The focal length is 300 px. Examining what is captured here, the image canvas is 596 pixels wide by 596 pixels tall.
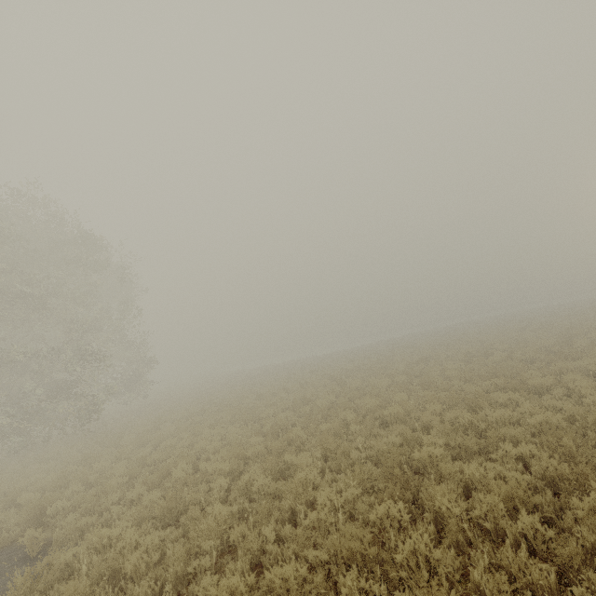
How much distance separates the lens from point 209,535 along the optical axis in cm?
577

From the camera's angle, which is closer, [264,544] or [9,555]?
[264,544]

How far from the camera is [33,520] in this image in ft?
28.2

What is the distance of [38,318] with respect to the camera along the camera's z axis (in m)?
17.9

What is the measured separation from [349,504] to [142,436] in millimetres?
13839

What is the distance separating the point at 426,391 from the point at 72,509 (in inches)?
494

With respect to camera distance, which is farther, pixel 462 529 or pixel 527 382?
pixel 527 382

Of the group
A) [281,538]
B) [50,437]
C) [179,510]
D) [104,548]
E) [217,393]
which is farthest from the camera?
[217,393]

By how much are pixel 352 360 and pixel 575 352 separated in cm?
1754

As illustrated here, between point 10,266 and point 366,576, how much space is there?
22115 mm

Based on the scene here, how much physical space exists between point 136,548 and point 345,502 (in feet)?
14.3

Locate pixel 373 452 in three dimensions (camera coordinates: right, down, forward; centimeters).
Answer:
(198, 402, 778)

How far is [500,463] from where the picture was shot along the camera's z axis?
6.09 meters

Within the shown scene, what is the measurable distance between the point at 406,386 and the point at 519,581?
34.7ft

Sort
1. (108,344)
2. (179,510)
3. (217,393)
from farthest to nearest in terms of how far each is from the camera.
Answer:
(217,393)
(108,344)
(179,510)

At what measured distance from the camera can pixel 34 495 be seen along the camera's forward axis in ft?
34.0

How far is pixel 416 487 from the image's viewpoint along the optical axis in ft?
19.2

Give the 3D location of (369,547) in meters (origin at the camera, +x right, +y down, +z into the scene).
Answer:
(1.09, 3.81, 4.56)

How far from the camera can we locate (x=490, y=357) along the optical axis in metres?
16.3

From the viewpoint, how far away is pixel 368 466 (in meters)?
7.19

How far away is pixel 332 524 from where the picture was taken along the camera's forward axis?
5.50 metres

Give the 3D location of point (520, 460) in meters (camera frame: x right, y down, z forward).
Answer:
(4.52, 3.31, 6.07)

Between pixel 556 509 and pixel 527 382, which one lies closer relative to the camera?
pixel 556 509
